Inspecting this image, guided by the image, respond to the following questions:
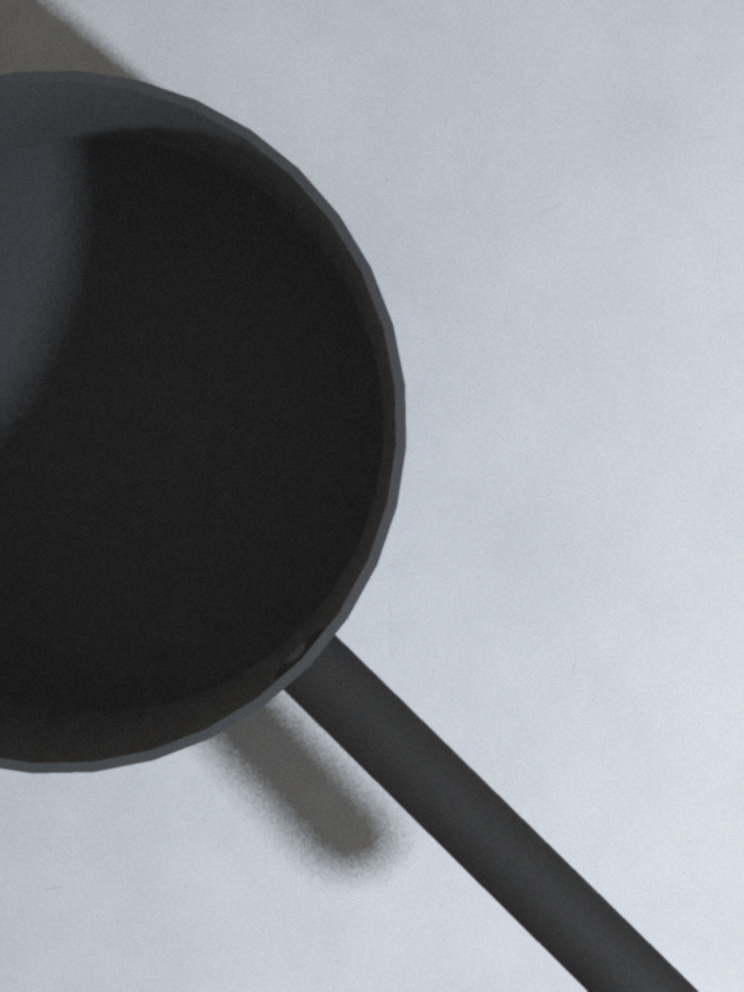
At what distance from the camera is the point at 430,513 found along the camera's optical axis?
846 mm

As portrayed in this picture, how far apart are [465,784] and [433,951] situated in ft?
0.466

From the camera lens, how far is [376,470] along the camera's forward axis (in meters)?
0.842

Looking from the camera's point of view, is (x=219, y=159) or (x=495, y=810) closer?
(x=495, y=810)

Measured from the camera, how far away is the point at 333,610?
2.493 feet

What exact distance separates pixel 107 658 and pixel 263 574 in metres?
0.058

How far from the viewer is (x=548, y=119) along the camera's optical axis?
2.769ft

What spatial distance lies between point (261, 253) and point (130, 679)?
146 millimetres

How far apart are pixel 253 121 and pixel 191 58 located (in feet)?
0.095

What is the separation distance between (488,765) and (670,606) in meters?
0.080

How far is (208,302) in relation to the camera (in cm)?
84.1

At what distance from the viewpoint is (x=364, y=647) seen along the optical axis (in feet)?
2.779

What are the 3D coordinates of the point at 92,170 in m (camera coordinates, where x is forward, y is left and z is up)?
(0.840, 0.091, 0.106)

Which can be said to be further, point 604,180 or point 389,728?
point 604,180

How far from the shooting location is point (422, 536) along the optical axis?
33.33 inches

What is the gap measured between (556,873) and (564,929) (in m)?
0.016

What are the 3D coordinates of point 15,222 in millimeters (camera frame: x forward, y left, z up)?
(840, 117, 89)

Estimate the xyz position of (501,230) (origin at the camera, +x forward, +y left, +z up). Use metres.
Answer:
(0.845, -0.042, 0.087)

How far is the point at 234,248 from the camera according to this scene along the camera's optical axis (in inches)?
33.09

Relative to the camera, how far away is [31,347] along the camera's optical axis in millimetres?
841

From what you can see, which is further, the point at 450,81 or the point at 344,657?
the point at 450,81
